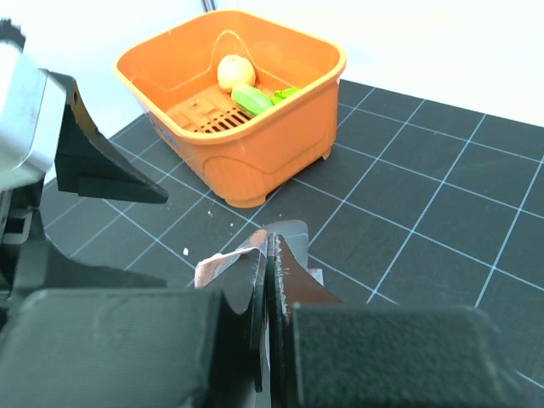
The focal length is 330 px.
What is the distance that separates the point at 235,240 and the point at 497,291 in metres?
0.345

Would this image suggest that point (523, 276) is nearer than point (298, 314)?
No

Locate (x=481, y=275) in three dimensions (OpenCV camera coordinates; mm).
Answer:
(257, 89, 407)

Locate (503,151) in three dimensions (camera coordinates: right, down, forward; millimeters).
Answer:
(368, -83, 526)

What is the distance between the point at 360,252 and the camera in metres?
0.456

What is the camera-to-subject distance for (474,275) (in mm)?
409

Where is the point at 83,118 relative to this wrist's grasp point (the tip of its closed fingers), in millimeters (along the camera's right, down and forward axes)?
(-110, -69, 47)

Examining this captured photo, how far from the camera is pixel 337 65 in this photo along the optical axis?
0.452m

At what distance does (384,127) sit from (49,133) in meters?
0.580

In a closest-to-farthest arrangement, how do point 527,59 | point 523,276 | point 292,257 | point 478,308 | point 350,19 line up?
point 478,308 → point 292,257 → point 523,276 → point 527,59 → point 350,19

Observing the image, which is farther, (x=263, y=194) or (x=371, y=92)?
(x=371, y=92)

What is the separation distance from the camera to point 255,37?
2.126ft

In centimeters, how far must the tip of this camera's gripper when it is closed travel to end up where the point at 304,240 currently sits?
32.6

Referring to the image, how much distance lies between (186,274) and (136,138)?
381 mm

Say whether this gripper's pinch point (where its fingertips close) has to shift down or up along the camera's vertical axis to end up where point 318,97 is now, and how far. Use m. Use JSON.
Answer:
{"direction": "up", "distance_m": 0.163}

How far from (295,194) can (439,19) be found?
15.22 inches

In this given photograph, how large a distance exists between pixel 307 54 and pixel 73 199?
504mm

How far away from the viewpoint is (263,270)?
0.108m

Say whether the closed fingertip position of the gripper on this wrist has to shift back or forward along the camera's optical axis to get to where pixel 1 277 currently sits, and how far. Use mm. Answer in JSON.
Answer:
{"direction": "forward", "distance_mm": 24}

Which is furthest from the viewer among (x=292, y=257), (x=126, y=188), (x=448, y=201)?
(x=448, y=201)

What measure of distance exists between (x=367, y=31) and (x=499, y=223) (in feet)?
1.440

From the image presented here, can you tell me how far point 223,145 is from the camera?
1.361 feet

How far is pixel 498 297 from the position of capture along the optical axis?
0.388 m

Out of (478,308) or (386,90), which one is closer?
(478,308)

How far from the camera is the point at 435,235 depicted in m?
0.453

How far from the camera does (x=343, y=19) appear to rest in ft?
2.195

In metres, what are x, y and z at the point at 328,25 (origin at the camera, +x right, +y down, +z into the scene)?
(0.117, -0.377, 0.702)
